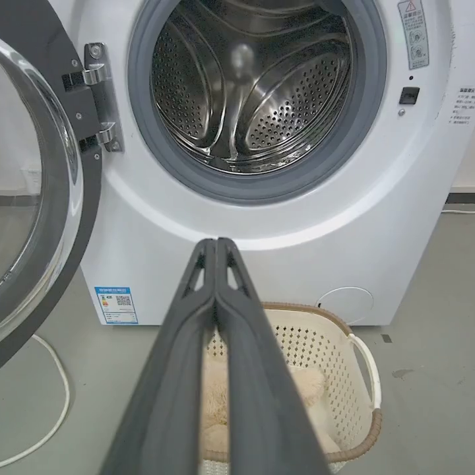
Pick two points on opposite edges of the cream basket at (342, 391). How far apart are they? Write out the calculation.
Real size ≈ 22.8 cm
Edges: (307, 306), (367, 451)
Size in the image = √((367 − 307)² + (451 − 306)²) = 157 px
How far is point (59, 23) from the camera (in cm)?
33.6
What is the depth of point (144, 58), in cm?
41.1
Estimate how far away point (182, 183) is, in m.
0.515
